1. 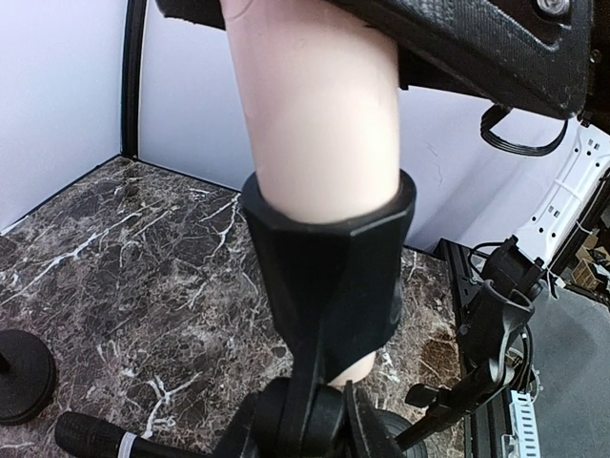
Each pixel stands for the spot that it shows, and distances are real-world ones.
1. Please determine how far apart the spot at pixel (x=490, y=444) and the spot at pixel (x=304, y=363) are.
15.3 inches
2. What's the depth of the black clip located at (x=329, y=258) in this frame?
2.5 inches
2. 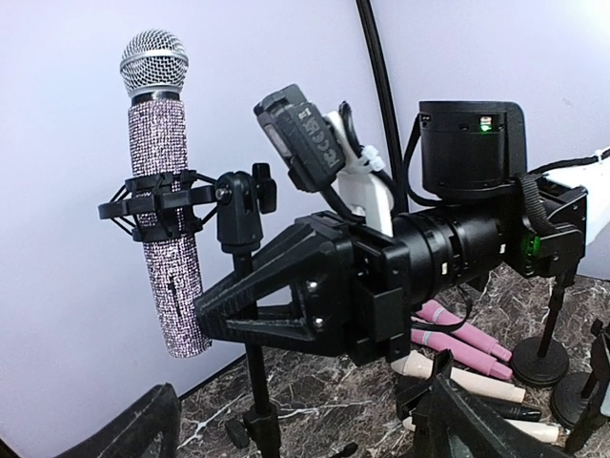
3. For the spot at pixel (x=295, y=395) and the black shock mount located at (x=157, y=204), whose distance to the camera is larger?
the spot at pixel (x=295, y=395)
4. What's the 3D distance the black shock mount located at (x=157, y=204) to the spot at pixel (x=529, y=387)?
22.4 inches
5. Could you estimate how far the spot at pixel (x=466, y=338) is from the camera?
20.2 inches
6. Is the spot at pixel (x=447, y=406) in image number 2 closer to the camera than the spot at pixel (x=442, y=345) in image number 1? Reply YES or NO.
YES
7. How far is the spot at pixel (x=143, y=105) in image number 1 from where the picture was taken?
25.0 inches
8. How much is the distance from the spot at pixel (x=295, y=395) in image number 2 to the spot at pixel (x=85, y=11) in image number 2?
29.7 inches
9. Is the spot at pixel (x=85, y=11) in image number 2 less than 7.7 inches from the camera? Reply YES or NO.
NO
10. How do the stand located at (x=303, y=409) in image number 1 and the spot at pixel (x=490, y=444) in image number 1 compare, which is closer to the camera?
the stand located at (x=303, y=409) in image number 1
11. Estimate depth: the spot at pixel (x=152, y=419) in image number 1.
10.0 inches
